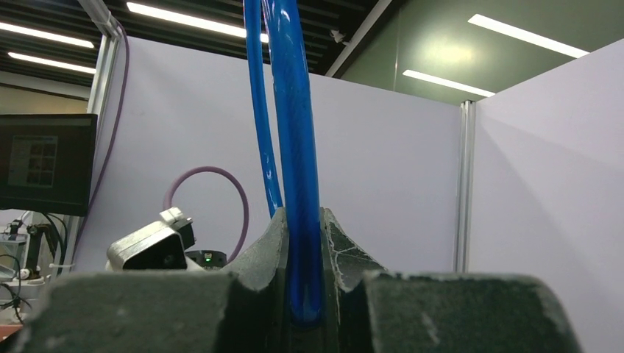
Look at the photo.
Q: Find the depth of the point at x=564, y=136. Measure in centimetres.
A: It's about 69.9 centimetres away.
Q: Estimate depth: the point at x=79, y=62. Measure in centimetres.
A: 345.9 centimetres, roughly.
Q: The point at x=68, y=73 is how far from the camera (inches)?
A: It's 145.7 inches away.
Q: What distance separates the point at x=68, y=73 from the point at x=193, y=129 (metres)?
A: They're about 4.007 metres apart.
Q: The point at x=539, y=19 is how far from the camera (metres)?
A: Somewhere near 1.116 metres.
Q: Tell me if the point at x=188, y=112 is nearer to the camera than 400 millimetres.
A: No.
